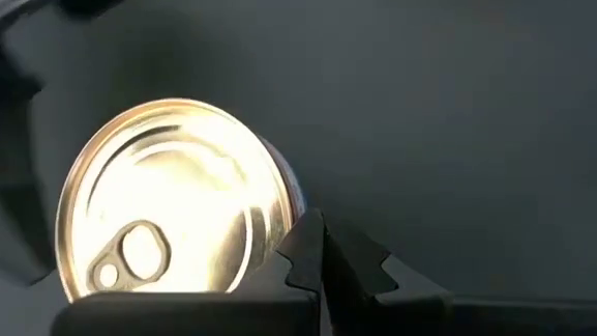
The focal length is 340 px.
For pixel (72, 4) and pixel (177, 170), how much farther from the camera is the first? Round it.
About 3 cm
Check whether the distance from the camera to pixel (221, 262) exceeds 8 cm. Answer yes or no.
Yes
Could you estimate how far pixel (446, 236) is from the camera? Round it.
About 13 cm
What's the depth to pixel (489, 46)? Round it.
About 13 cm
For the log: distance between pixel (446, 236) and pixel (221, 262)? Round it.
About 8 cm
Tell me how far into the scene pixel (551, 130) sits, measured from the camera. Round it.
About 12 cm
